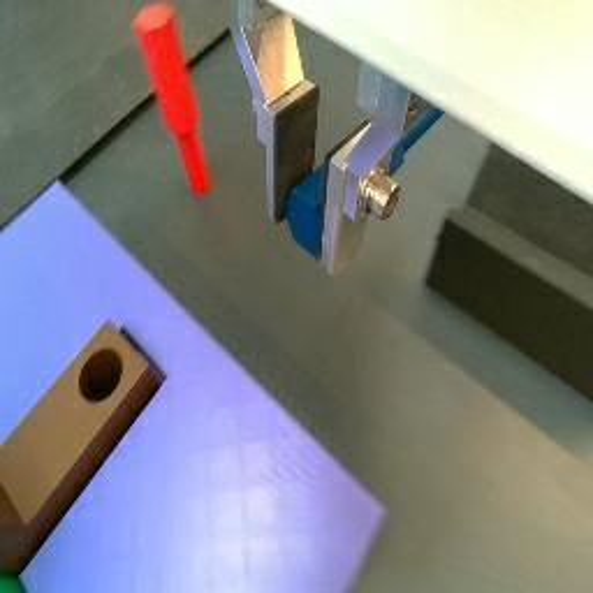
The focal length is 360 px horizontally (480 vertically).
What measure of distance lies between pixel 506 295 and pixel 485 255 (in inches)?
0.86

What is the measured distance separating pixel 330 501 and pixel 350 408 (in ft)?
0.238

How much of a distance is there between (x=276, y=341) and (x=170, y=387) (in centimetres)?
8.1

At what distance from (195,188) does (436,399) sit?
20.6cm

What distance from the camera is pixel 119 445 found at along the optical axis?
0.152 meters

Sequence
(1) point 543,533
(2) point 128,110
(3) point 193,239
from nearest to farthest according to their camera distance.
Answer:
(1) point 543,533 < (3) point 193,239 < (2) point 128,110

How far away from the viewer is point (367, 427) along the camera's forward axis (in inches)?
7.95

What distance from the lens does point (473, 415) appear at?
200mm

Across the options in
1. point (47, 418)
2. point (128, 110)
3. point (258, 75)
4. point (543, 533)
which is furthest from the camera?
point (128, 110)

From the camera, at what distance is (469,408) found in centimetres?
20.2

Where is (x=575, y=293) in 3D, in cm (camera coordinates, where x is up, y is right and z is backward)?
(0.2, 13.8, -17.3)

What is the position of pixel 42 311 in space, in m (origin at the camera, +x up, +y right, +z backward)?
(-0.005, -0.125, -0.183)

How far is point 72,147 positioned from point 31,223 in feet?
0.376

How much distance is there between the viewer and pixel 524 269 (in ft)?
0.597

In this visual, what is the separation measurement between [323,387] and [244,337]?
5.5 cm

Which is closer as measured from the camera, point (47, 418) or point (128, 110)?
point (47, 418)

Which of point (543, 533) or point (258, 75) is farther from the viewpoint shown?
point (543, 533)

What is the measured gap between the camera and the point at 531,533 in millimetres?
175

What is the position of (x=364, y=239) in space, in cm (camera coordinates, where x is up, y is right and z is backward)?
(3.1, 5.3, -25.5)

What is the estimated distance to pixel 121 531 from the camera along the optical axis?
0.454ft

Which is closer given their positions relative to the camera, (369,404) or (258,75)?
(258,75)

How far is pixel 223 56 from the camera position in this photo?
1.184ft

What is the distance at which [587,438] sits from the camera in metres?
0.191
